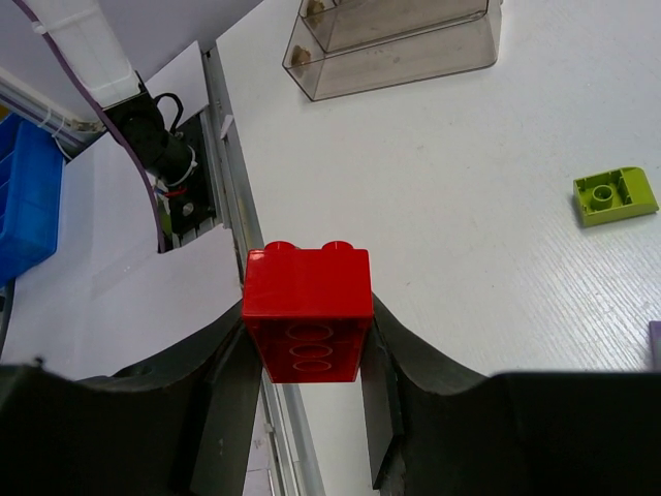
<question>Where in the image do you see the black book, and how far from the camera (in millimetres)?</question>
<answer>Black book not visible.</answer>
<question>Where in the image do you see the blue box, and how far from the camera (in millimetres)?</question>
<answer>(26, 207), 697mm</answer>
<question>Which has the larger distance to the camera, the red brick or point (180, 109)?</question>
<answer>Point (180, 109).</answer>
